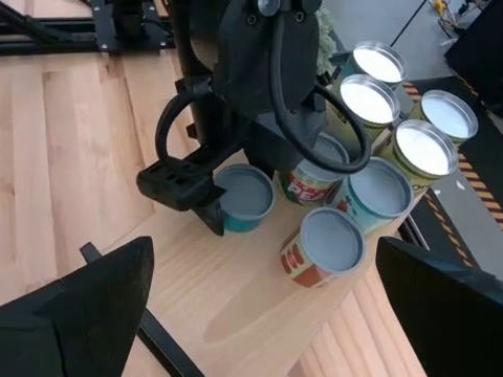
Could you tell me whether the silver-topped can at 421,152 would fit into a gap 9 cm wide? (Y/N)
Y.
Edge to edge, how wide is the tomato-labelled can at 323,250? Answer in a sentence.
My estimate is 8.1 cm.
Along the viewing direction, how far away is the teal can at 248,198? Tell me briefly.
Estimated at 34.8 cm.
